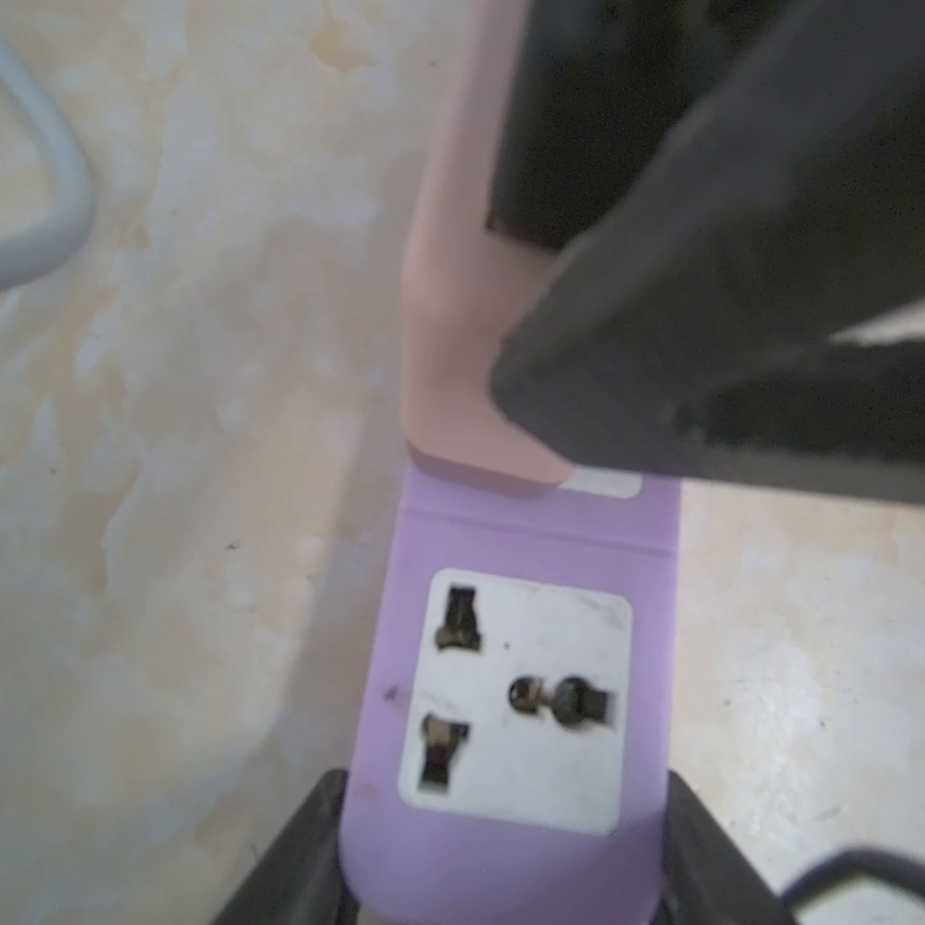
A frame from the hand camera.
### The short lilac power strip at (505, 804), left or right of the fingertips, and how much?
right: 4 millimeters

